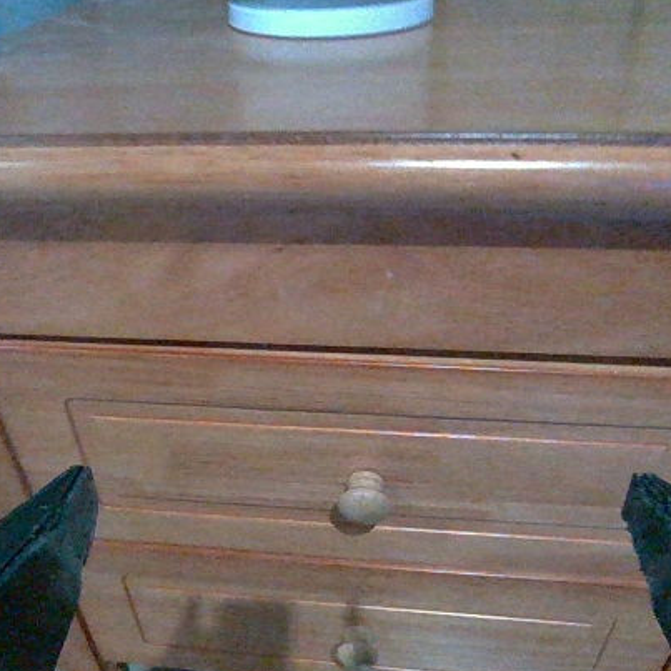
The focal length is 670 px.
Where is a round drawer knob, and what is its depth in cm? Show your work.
Location: (363, 505)
Endpoints: (363, 472), (363, 525)
Size in the image = 525 - 472 = 53 px
Real size: about 2.9 cm
Distance = focal length * real size / size in the image = 670 * 2.9 / 53 = 36.7 cm
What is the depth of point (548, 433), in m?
0.308
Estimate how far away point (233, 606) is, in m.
0.434
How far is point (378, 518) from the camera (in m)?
0.343
